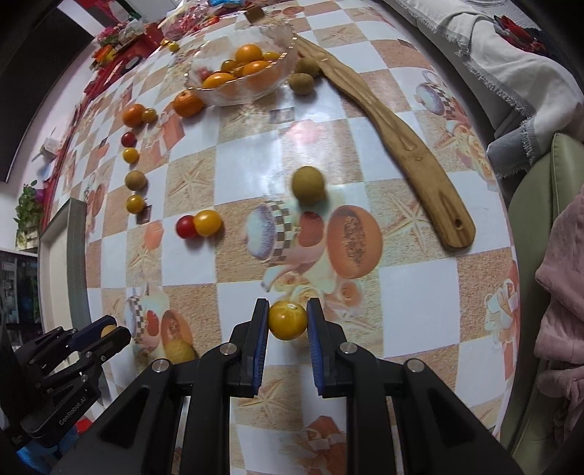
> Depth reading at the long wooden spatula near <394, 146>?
It's about 145 mm away.
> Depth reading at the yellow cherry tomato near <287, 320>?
It's about 105 mm away.
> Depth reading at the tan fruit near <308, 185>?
It's about 148 mm away.
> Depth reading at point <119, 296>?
It's about 202 mm away.
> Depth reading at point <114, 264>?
It's about 211 mm away.
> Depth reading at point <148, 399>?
It's about 45 mm away.
